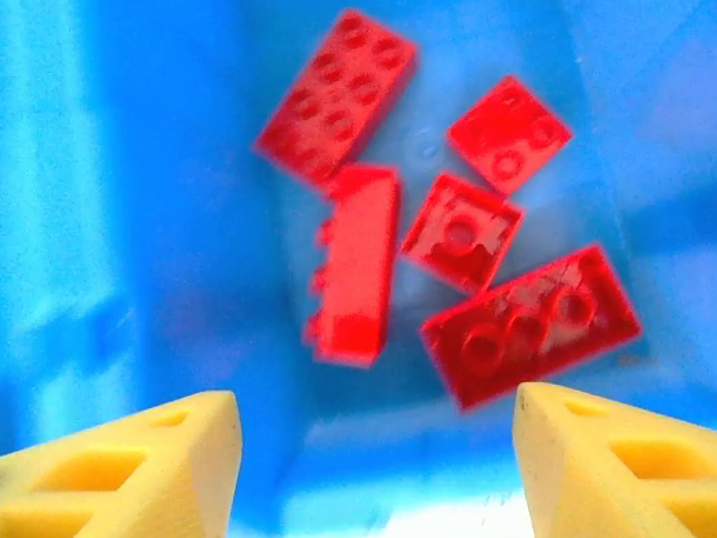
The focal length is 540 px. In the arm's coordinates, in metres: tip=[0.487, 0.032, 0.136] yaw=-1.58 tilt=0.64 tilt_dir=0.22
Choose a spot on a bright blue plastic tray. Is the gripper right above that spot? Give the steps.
Bright blue plastic tray: at (122, 25)
Spot straight below the gripper: (424, 356)
Gap right in the image ≈ -0.063 m
Gap up in the image ≈ 0.086 m
Image right, in the arm's axes = (cos(yaw), sin(yaw)) = (cos(-1.58), sin(-1.58)) = (-0.009, -1.000)
Image up, in the arm's axes = (-sin(yaw), cos(yaw)) = (1.000, -0.009)
Move = gap right × image right + gap up × image up = -0.063 × (-0.009, -1.000) + 0.086 × (1.000, -0.009) = (0.087, 0.062) m
Goal = tip + move = (0.487, 0.032) + (0.087, 0.062) = (0.574, 0.094) m
Length of the move = √(0.087² + 0.062²) = 0.107 m
Lined up (within 0.02 m)? 0.107 ≥ 0.02, so no
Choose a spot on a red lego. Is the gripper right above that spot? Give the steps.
Red lego: at (566, 312)
Spot straight below the gripper: (424, 356)
Gap right in the image ≈ 0.048 m
Gap up in the image ≈ 0.015 m
Image right, in the arm's axes = (cos(yaw), sin(yaw)) = (cos(-1.58), sin(-1.58)) = (-0.009, -1.000)
Image up, in the arm's axes = (-sin(yaw), cos(yaw)) = (1.000, -0.009)
Move = gap right × image right + gap up × image up = 0.048 × (-0.009, -1.000) + 0.015 × (1.000, -0.009) = (0.015, -0.048) m
Goal = tip + move = (0.487, 0.032) + (0.015, -0.048) = (0.502, -0.016) m
Length of the move = √(0.015² + (-0.048)²) = 0.050 m
Lined up (within 0.02 m)? 0.050 ≥ 0.02, so no
